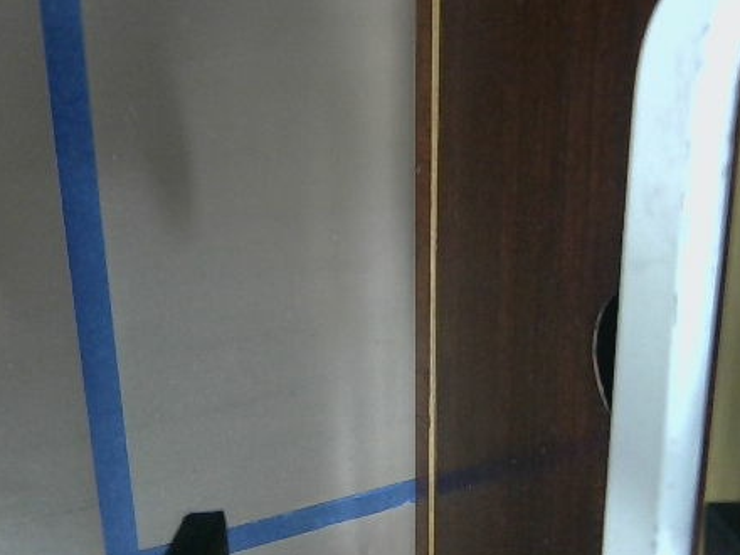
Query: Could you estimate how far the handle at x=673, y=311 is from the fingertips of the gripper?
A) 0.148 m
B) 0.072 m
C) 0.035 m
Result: B)
